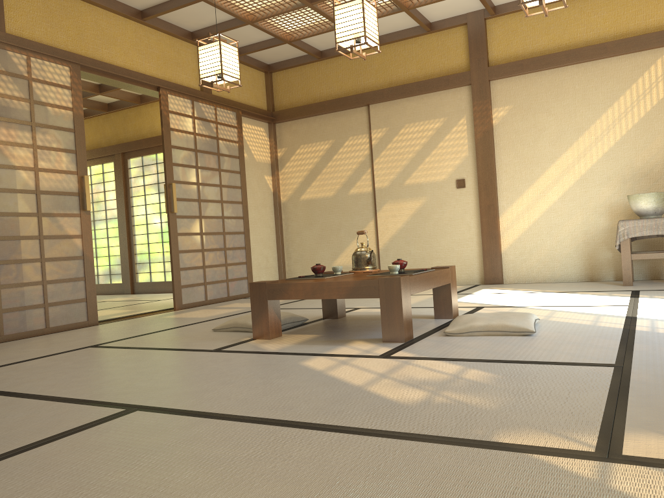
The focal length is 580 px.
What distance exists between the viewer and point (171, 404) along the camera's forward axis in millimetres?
2117

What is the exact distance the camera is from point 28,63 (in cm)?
456

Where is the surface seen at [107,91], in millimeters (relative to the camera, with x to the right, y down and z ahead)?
(-3121, -2200, 8012)

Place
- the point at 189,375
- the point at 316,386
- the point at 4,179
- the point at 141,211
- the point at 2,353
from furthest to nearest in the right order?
the point at 141,211 → the point at 4,179 → the point at 2,353 → the point at 189,375 → the point at 316,386

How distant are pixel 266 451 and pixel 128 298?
23.0ft

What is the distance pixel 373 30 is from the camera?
379 centimetres

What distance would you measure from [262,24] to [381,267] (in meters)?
3.06

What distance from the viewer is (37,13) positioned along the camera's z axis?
15.6 feet

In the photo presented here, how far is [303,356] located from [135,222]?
22.6ft

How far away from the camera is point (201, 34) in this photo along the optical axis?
20.5ft

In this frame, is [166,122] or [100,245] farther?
[100,245]

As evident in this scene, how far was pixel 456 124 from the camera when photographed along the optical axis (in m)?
6.50

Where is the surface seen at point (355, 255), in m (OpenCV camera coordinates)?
(0.16, 0.04, 4.05)

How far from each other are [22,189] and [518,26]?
5068 millimetres

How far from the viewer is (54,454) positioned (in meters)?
1.64

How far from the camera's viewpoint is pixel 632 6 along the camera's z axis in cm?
561

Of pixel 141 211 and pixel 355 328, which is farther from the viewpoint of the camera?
pixel 141 211

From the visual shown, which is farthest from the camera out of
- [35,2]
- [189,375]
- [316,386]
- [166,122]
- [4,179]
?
[166,122]

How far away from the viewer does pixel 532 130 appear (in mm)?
6105

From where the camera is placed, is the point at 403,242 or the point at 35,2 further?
the point at 403,242

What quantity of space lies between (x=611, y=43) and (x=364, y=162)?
2906mm

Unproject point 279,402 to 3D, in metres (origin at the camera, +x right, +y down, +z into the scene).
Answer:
(-0.19, 0.54, 2.04)

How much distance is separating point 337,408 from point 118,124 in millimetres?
8308
